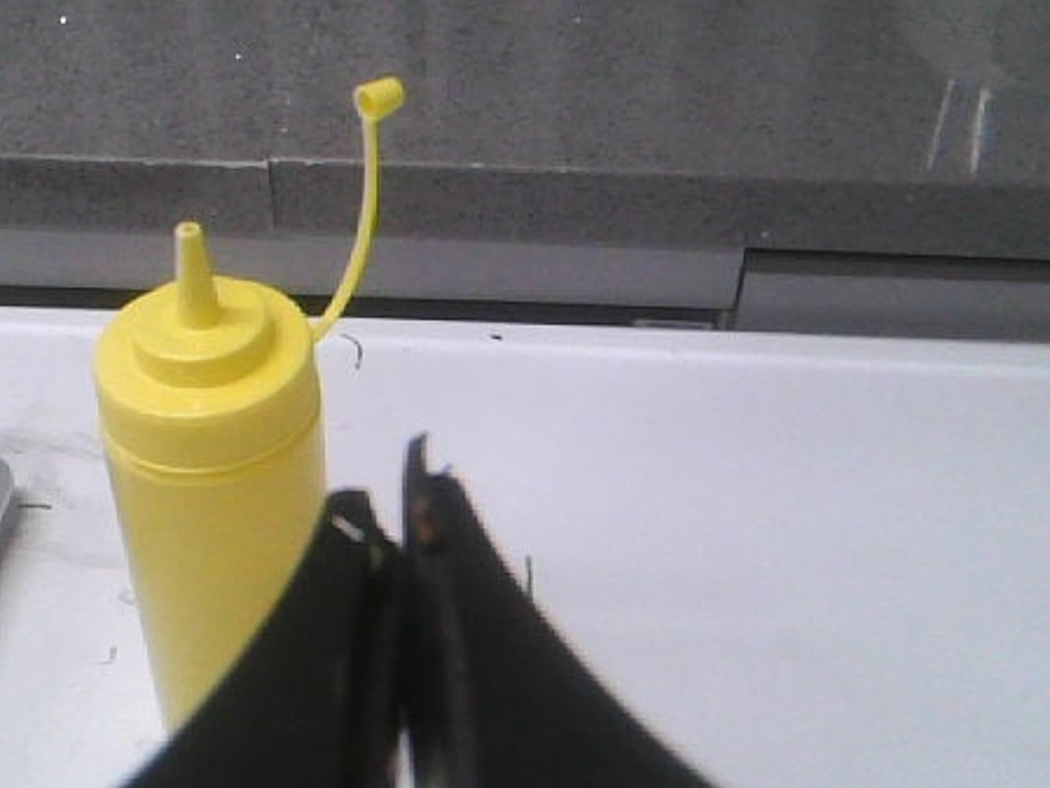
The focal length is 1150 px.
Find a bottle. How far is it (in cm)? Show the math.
Location: (204, 365)
Endpoints: (95, 366), (319, 411)
Span in pixels = sqrt((319 - 95)**2 + (411 - 366)**2) = 228 px
Physical span ~ 6.2 cm
Depth = focal length * physical span / span in pixels = 1150 * 6.2 / 228 = 31.3 cm
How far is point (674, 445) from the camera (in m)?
0.506
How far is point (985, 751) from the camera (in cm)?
38.6
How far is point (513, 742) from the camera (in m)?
0.070
